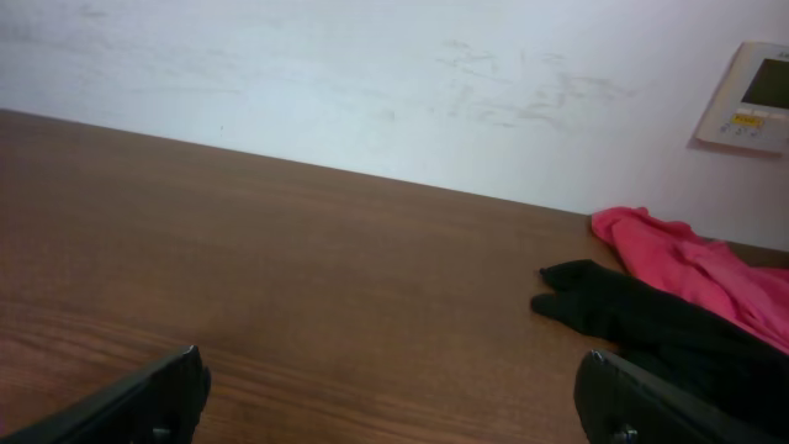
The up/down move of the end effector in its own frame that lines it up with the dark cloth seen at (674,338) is 16 cm down.
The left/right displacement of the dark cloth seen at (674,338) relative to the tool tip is 24 cm right.
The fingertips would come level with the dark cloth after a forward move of 19 cm.
